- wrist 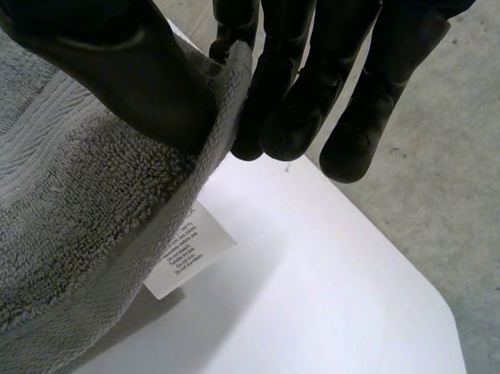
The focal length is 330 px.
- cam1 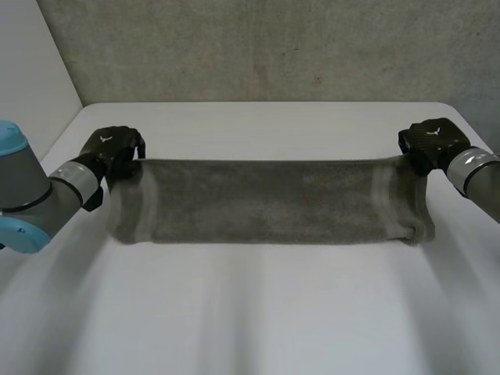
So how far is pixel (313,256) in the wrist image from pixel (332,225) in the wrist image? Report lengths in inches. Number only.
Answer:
4.1
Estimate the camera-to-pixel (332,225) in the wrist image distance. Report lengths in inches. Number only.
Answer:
16.9
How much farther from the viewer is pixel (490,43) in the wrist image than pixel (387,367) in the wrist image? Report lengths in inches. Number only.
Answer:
5.8
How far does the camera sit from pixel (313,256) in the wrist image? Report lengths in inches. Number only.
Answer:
13.3
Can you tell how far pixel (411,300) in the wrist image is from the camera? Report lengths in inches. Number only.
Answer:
16.7
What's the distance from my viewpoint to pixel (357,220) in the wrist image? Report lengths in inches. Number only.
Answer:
19.9
